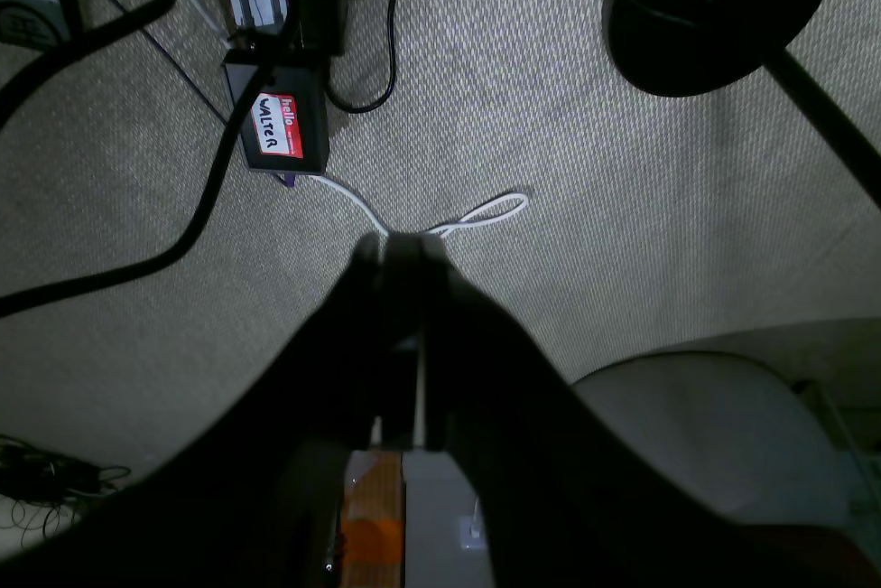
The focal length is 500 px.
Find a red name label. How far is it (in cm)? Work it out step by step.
Location: (279, 126)
Edge pixels: (272, 94), (281, 155)
Size in the image = √((281 − 272)² + (155 − 94)²) = 62 px
Actual size ≈ 6.6 cm
Depth = focal length × actual size / size in the image = 500 × 6.6 / 62 = 53.2 cm
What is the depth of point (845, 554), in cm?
84.1
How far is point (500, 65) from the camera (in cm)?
58.5
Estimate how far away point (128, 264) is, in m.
0.866
